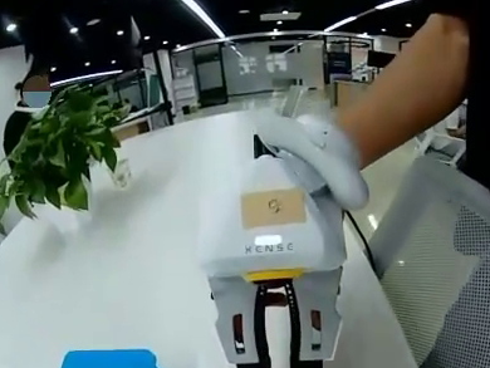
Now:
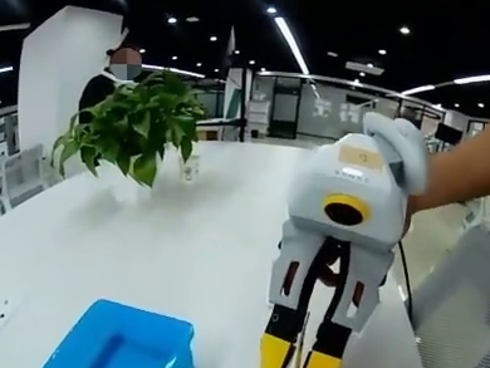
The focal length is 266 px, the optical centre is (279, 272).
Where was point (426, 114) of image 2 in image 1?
[354, 45]
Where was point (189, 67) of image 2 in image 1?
[104, 67]
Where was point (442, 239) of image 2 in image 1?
[399, 163]
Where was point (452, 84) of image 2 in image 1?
[375, 11]
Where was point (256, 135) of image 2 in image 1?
[188, 110]
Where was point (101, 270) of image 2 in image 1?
[65, 314]
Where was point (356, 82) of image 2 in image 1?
[275, 31]
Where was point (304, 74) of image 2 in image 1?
[221, 38]
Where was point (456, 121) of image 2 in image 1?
[386, 45]
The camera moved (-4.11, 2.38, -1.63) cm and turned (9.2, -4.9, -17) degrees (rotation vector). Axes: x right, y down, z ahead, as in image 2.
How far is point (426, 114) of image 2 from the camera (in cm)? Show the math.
In image 1: (354, 45)
Lens distortion: too large to triangulate
Estimated depth ≈ 469.4 cm
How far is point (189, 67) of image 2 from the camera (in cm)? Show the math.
In image 1: (104, 67)
Lens distortion: too large to triangulate
Estimated depth ≈ 405.8 cm
